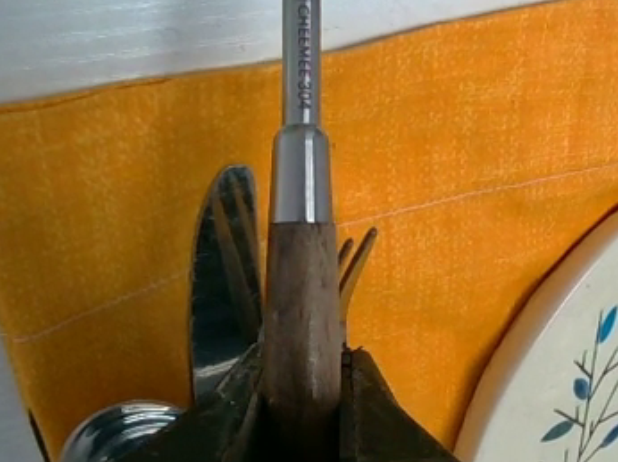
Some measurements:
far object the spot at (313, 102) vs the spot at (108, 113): spot at (108, 113)
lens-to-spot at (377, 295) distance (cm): 18.2
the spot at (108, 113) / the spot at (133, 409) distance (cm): 6.0
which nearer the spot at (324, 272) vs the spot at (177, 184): spot at (324, 272)
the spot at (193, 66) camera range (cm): 14.6
